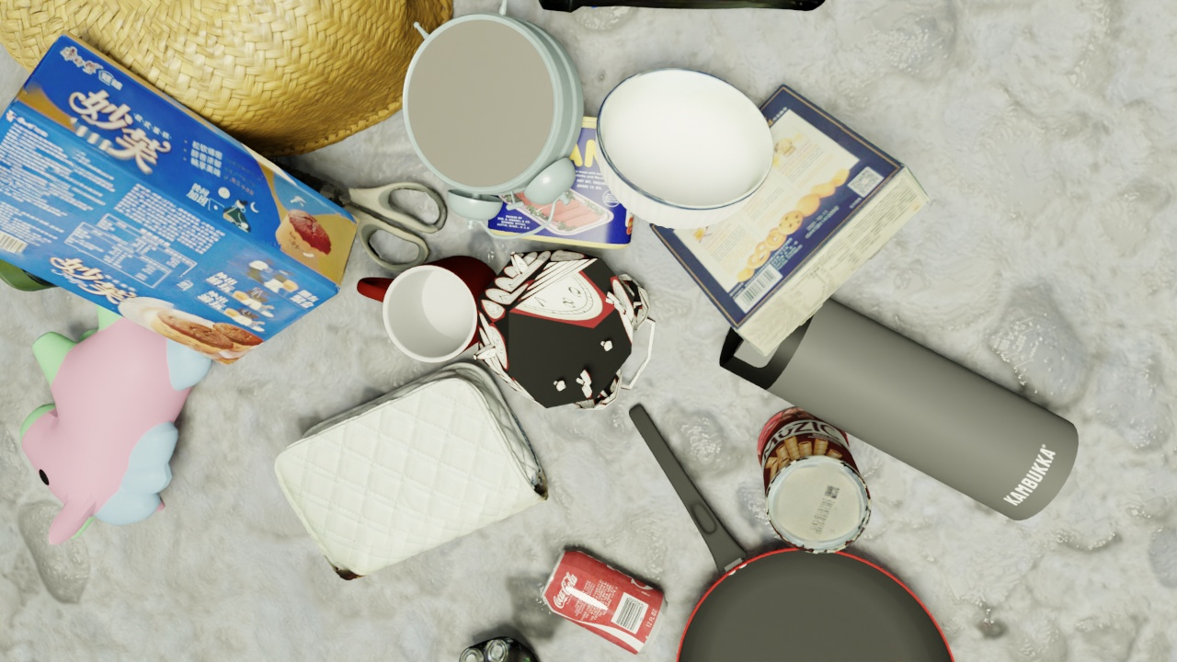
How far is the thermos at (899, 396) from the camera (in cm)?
61.6
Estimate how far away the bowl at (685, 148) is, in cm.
57.3
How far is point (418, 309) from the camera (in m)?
0.622
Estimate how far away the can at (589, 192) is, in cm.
63.8
